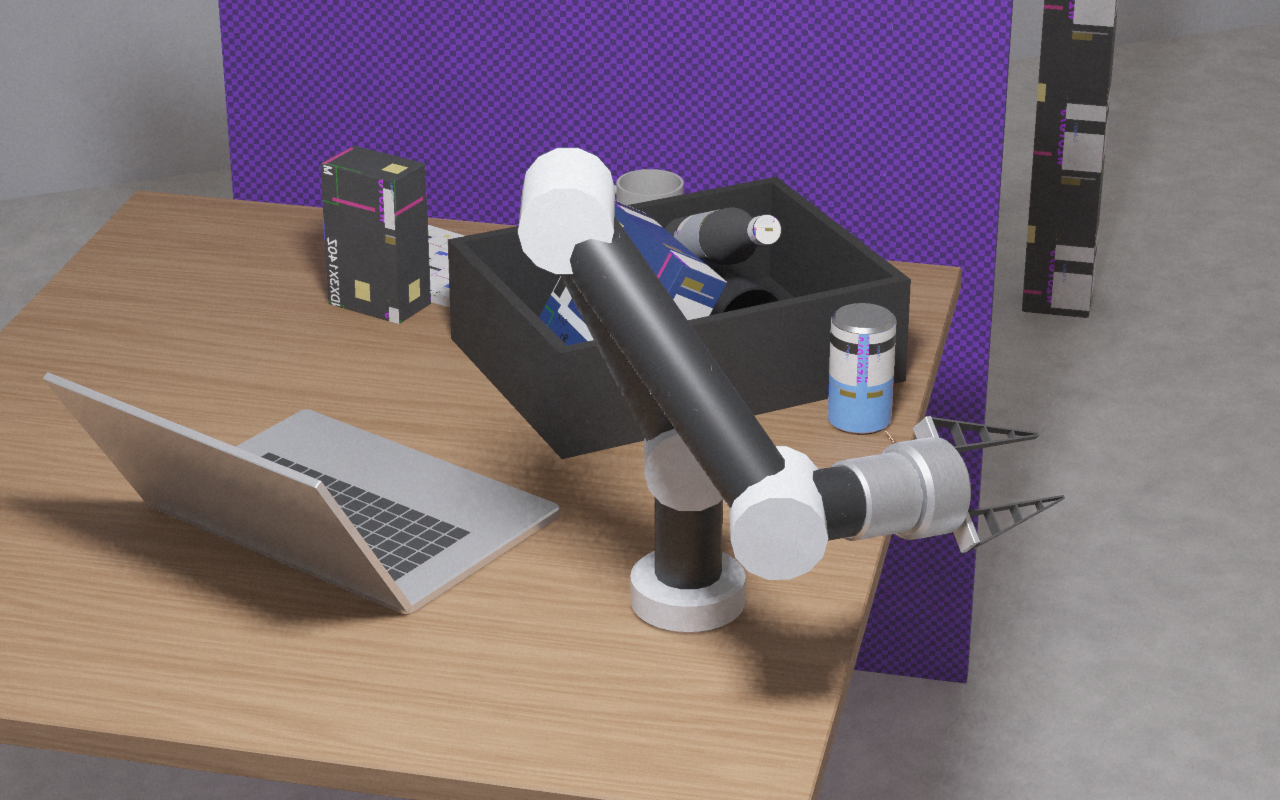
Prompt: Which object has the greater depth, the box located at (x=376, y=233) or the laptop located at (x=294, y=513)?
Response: the box

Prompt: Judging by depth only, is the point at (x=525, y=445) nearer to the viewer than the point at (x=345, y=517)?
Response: no

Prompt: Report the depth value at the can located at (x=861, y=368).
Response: 2.77 m

